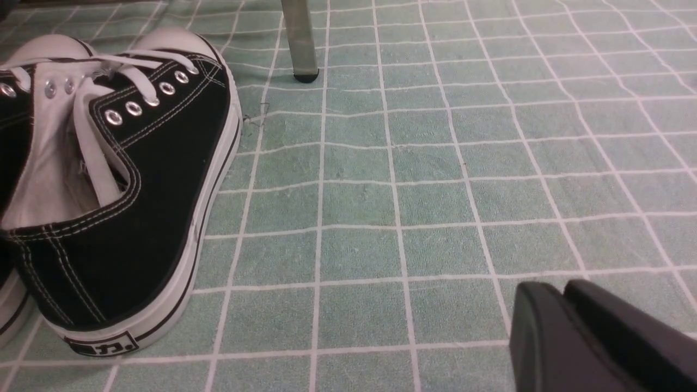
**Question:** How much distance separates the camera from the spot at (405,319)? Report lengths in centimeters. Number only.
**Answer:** 24.9

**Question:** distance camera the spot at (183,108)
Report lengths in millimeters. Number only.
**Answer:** 292

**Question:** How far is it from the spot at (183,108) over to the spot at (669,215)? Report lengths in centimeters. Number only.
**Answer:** 29.1

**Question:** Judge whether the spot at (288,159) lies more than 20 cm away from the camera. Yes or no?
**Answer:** yes

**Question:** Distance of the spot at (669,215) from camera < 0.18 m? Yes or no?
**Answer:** no

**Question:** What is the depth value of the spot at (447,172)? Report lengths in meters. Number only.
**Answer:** 0.328

